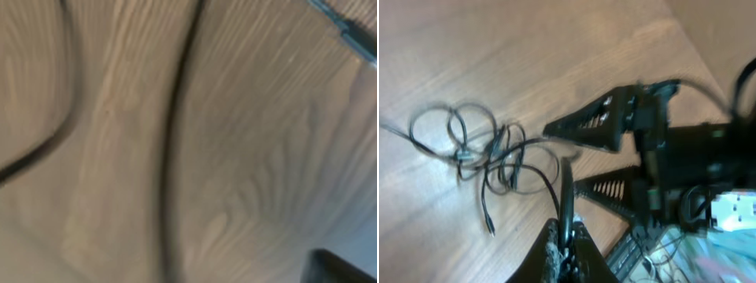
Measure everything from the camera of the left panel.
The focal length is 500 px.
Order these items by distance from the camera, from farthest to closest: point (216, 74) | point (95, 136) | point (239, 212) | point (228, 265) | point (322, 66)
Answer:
point (228, 265), point (95, 136), point (239, 212), point (216, 74), point (322, 66)

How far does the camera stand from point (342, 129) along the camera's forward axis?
372 mm

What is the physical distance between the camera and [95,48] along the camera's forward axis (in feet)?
1.45

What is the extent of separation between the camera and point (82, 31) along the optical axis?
17.11 inches

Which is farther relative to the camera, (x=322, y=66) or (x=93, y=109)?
(x=93, y=109)

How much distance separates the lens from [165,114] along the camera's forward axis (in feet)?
1.50

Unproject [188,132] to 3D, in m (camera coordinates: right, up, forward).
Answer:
(-0.002, 0.008, 0.458)

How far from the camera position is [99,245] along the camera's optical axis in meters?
0.75

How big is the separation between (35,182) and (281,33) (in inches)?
19.47

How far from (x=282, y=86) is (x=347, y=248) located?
171 millimetres

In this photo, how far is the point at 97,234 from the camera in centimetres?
72.8

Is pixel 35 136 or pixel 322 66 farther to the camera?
pixel 35 136

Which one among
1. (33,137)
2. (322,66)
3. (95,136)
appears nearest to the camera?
(322,66)

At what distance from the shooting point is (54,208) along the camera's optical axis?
0.75m

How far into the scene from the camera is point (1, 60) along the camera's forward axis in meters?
0.54

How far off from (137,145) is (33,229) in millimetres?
452

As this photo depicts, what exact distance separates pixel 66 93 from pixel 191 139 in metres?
0.15

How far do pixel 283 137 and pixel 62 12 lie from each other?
8.50 inches

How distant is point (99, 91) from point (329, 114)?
0.22 meters

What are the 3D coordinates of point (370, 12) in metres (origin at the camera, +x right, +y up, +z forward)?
(0.102, 0.074, 0.300)

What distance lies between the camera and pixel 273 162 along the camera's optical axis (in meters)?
0.43

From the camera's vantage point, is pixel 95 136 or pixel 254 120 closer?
pixel 254 120

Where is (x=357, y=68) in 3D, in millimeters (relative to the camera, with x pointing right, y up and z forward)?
(103, 46, 330)
